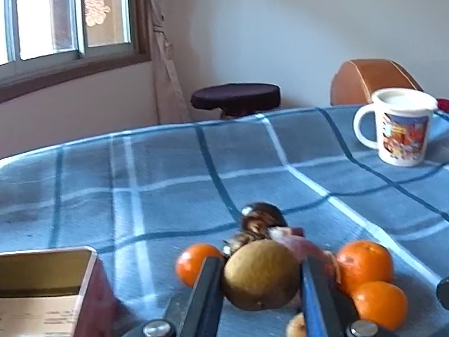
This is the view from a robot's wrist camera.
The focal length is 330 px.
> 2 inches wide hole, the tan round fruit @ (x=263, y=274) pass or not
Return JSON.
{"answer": true}
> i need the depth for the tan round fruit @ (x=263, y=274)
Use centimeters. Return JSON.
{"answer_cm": 10.5}
